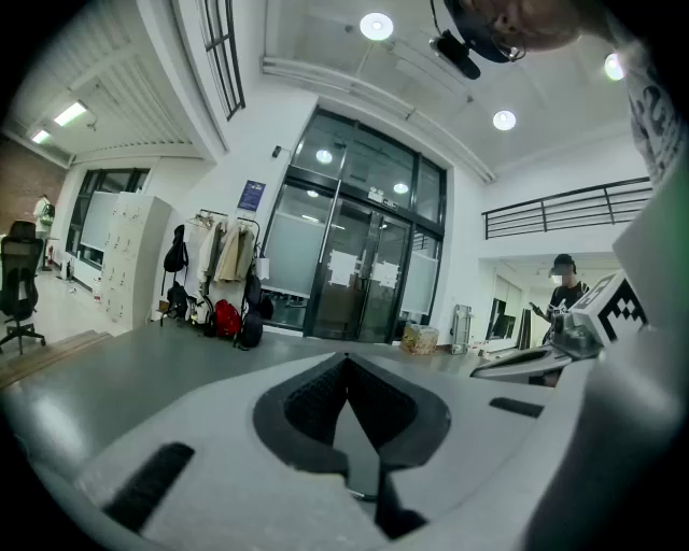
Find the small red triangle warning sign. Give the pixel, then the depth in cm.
This image doesn't seem to have a small red triangle warning sign in it.
